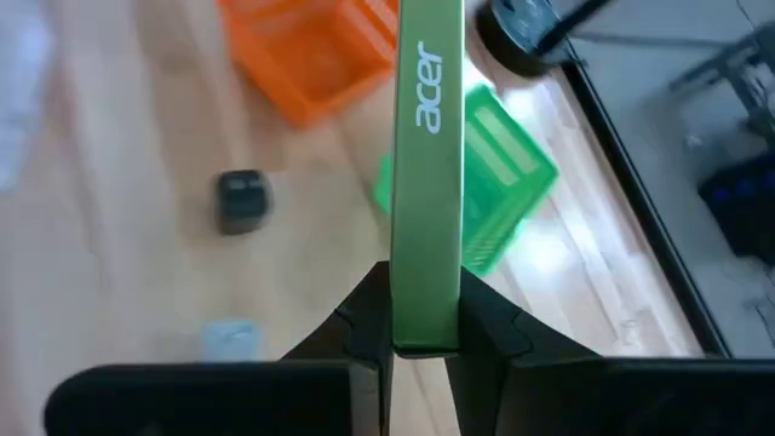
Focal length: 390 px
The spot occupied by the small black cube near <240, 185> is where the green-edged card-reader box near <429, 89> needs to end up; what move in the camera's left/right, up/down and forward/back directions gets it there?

Left: 10.4 centimetres; down: 0.9 centimetres; forward: 16.6 centimetres.

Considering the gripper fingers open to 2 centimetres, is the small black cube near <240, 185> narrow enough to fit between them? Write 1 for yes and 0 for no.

0

